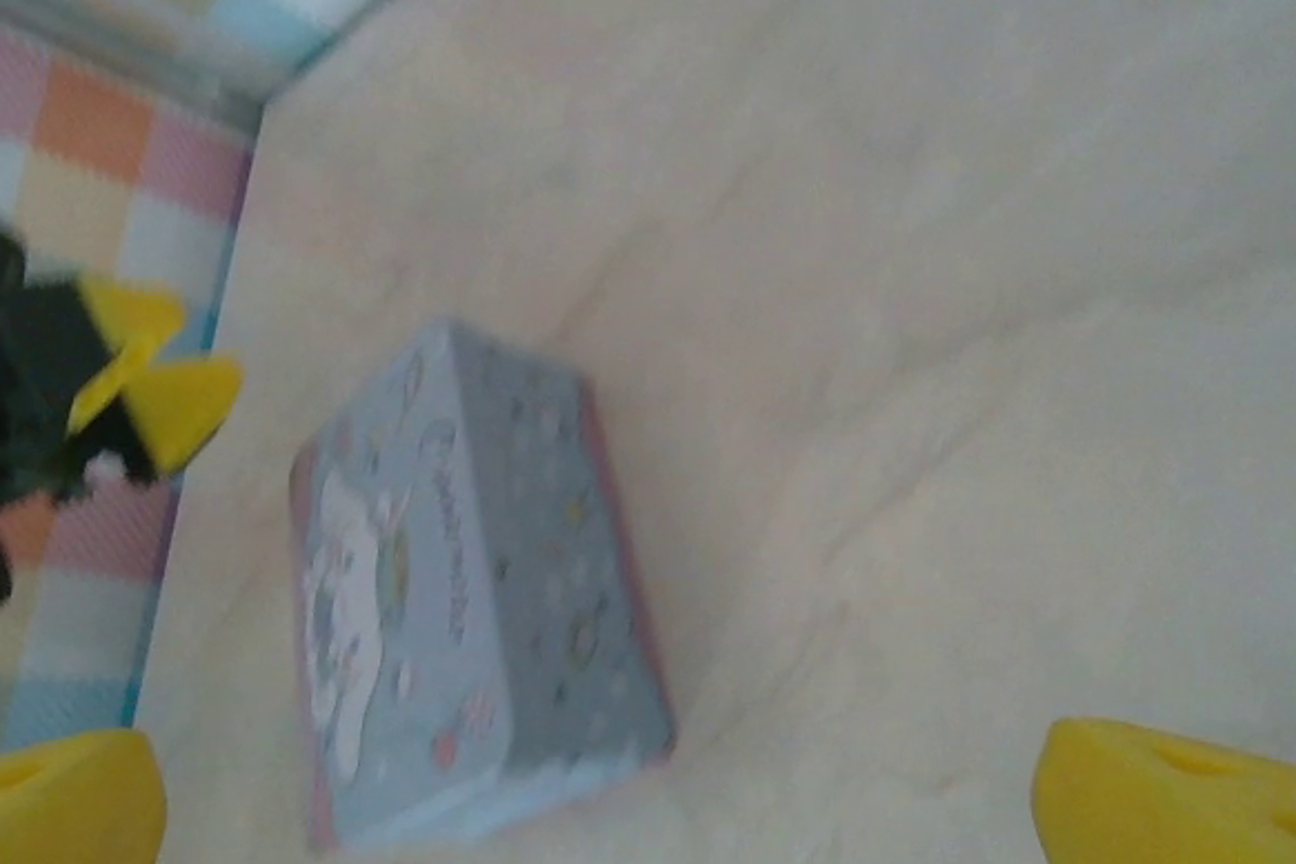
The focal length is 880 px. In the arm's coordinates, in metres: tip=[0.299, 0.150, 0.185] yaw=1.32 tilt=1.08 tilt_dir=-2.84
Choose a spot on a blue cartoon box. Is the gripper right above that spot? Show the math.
Blue cartoon box: at (481, 680)
Going straight down, the gripper lands at: (1107, 782)
Error right in the picture ≈ -0.147 m
Error up in the picture ≈ 0.031 m
Picture right, in the arm's axes = (cos(yaw), sin(yaw)) = (cos(1.32), sin(1.32)) = (0.248, 0.969)
Picture up, in the arm's axes = (-sin(yaw), cos(yaw)) = (-0.969, 0.248)
Move = error right · picture right + error up · picture up = -0.147 · (0.248, 0.969) + 0.031 · (-0.969, 0.248) = (-0.066, -0.135) m
Target = tip + move = (0.299, 0.150) + (-0.066, -0.135) = (0.233, 0.015) m
Distance to move = √((-0.066)² + (-0.135)²) = 0.150 m
Lined up (within 0.02 m)? 0.150 ≥ 0.02, so no
